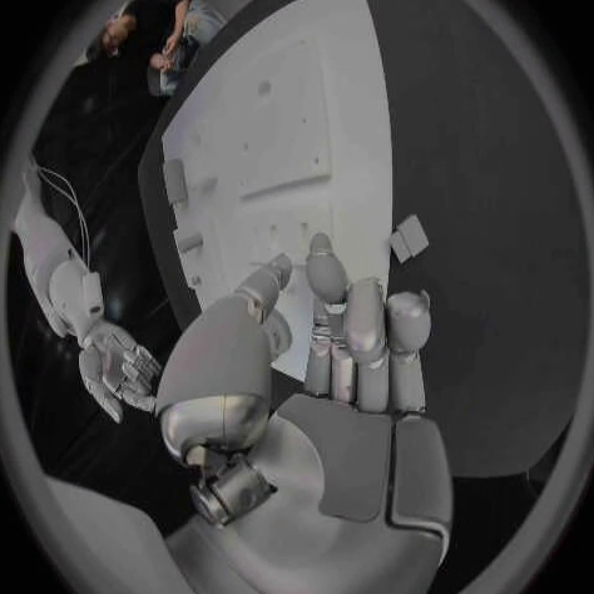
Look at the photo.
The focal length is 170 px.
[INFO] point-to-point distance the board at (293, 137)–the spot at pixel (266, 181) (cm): 4.6
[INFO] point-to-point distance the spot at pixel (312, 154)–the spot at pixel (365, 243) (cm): 7.7
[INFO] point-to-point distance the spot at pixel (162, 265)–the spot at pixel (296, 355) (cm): 55.4
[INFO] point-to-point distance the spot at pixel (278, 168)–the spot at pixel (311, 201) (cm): 4.2
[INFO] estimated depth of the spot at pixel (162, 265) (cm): 48.4
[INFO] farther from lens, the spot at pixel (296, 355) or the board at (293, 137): spot at pixel (296, 355)
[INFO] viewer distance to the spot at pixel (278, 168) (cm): 14.6
